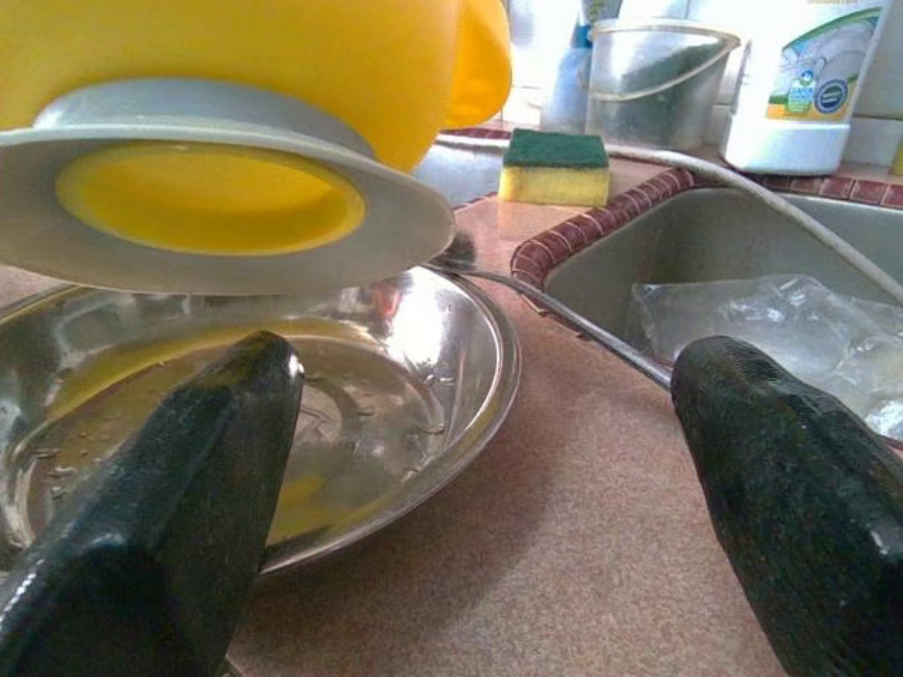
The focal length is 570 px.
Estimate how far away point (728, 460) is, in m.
0.080
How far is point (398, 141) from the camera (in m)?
0.111
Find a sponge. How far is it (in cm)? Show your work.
Location: (550, 168)
Endpoints: (503, 163), (608, 173)
Size in the image = √((608 - 503)² + (173 - 163)²) = 105 px
Actual size ≈ 6.5 cm
Distance = focal length × actual size / size in the image = 570 × 6.5 / 105 = 35.3 cm
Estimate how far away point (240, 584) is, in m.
0.071
